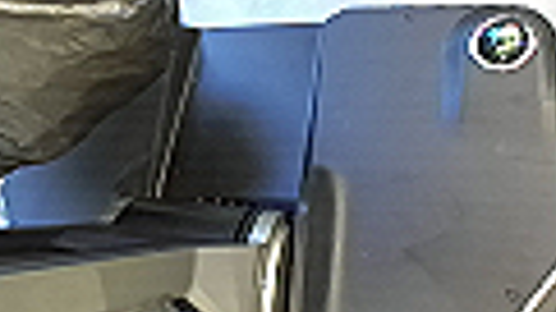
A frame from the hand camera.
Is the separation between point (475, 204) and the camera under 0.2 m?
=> no
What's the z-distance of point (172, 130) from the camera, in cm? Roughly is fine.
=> 51 cm
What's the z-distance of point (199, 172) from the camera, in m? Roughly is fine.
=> 0.49 m
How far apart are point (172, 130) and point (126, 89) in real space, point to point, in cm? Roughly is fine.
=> 13 cm
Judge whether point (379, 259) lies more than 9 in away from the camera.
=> yes
